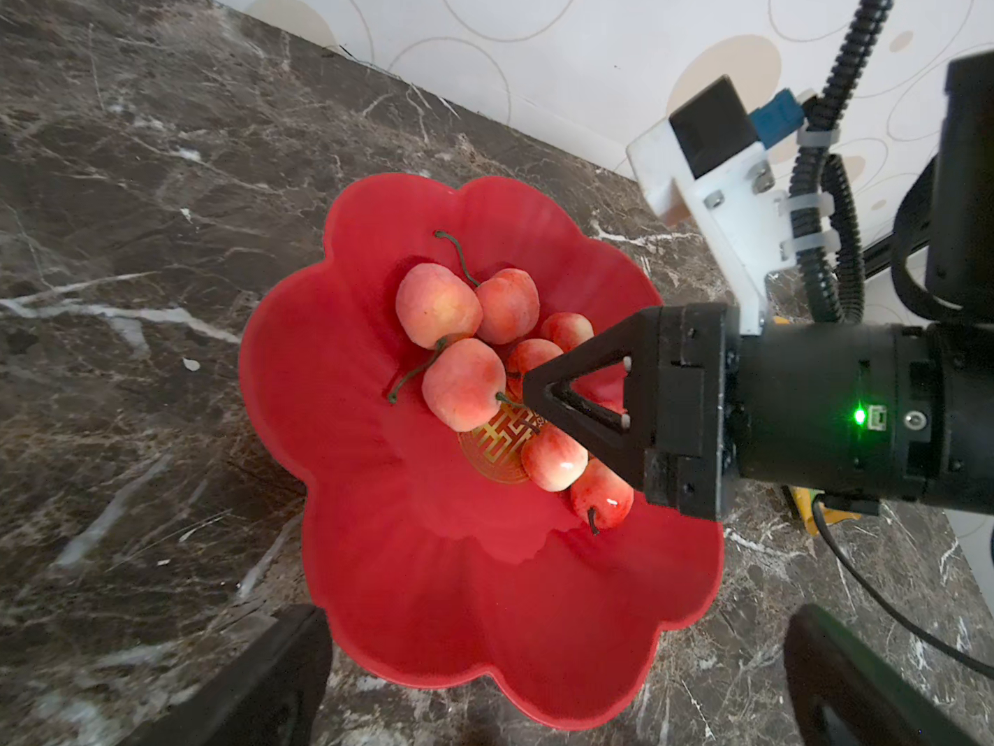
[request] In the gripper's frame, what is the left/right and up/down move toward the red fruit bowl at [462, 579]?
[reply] Left: 4.2 centimeters; down: 8.6 centimeters
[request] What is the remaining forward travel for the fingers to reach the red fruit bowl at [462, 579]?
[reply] 8.4 centimeters
